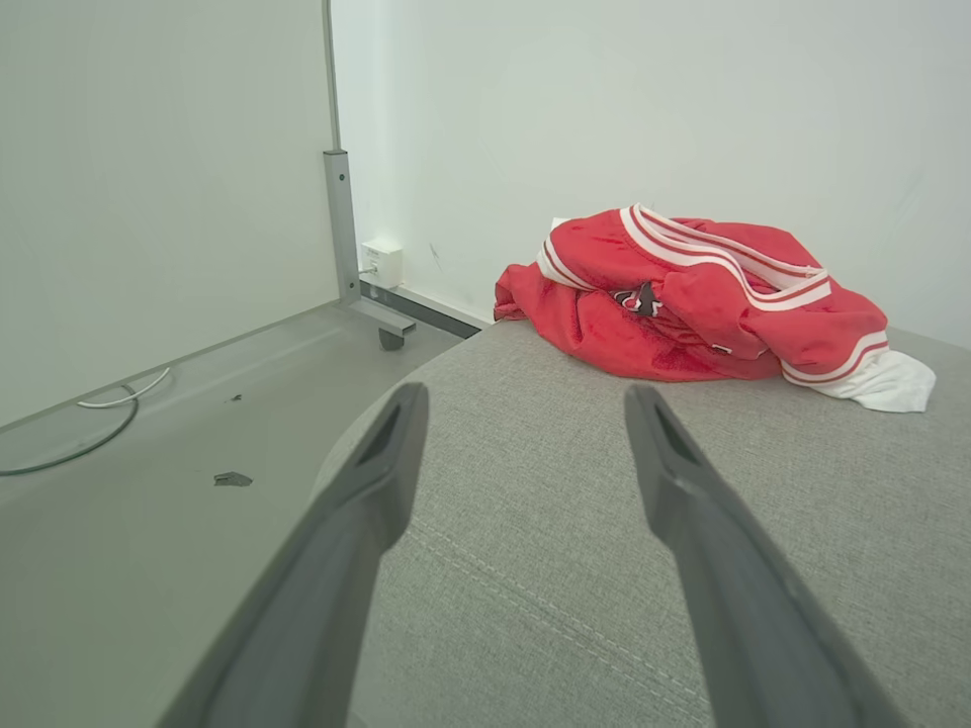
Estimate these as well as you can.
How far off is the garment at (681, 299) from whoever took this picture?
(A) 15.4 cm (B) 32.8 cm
(B) 32.8 cm
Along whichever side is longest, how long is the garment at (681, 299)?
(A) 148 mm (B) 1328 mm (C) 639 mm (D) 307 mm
(D) 307 mm
